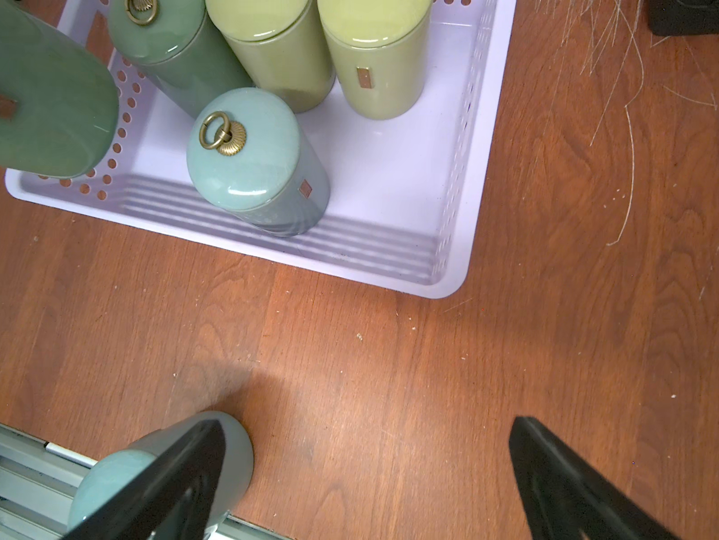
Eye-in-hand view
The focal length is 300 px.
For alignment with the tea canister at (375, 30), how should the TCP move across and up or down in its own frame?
The gripper should go 0.1 centimeters right and 12.7 centimeters up.
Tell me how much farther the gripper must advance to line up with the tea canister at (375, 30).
That'd be 17.3 centimeters.
